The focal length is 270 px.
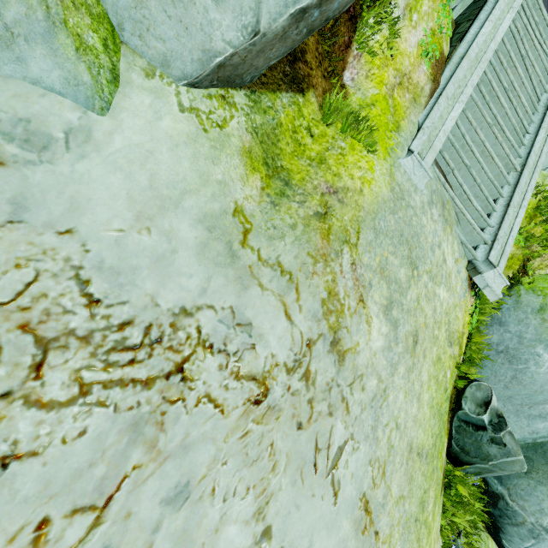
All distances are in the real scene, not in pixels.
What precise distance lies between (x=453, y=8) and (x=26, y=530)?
10.8 m

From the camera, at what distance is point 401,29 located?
4.05 metres

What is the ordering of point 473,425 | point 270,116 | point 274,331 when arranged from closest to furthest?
point 274,331 < point 270,116 < point 473,425

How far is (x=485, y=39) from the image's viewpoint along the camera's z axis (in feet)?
16.9

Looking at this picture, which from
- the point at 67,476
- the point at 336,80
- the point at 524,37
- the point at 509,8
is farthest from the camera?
the point at 524,37

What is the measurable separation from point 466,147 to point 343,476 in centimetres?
574

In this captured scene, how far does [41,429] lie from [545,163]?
12498 mm

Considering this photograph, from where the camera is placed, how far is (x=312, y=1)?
1.71 meters

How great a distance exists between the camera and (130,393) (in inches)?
68.1

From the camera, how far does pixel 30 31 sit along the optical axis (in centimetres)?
147

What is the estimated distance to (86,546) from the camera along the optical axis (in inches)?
61.6

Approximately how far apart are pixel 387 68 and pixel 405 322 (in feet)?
11.8

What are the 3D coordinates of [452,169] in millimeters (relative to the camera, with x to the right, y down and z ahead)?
(3103, -1823, 4762)

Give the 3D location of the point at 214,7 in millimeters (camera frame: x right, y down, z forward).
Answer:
(-373, -1672, 1718)

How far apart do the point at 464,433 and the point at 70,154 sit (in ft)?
18.7

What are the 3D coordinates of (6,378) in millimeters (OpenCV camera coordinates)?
(-1409, 552, 1442)

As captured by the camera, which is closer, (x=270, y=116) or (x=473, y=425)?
(x=270, y=116)

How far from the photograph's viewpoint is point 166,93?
6.40 ft

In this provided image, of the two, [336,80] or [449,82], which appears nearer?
[336,80]

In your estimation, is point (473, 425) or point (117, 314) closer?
point (117, 314)

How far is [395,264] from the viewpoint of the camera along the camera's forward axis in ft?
10.7

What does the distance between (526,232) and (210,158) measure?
7.73 m

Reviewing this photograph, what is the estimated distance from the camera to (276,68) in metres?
2.59
